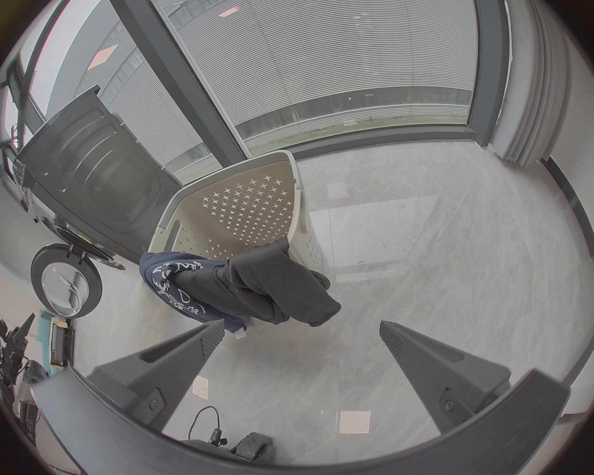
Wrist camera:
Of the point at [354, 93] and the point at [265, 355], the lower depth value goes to the point at [265, 355].
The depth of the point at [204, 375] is 460 mm.
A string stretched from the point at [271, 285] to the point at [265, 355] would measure 380 mm.
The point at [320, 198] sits 709 mm from the camera.
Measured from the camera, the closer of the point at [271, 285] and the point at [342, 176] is the point at [271, 285].
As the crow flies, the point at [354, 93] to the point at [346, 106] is 76 mm.
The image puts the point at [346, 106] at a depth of 702 mm.
